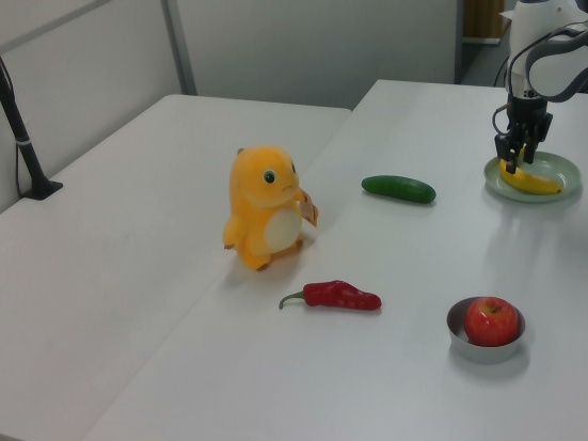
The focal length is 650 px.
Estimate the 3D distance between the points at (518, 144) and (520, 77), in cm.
15.2
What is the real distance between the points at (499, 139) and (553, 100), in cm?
19.0
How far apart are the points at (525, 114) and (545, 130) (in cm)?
11.4
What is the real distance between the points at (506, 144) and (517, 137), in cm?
3.2
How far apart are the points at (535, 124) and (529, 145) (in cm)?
6.8
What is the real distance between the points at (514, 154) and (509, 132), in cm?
5.5
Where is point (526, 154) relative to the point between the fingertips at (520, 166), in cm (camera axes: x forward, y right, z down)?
0.1, 1.4, -2.5
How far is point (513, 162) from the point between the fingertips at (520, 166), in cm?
4.0
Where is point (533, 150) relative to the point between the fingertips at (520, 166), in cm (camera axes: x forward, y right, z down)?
-2.0, 2.1, -3.0
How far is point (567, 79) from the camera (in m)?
1.035
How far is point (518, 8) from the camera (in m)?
1.122
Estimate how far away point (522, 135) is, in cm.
127.8
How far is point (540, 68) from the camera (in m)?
1.050
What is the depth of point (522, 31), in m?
1.128
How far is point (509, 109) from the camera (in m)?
1.253
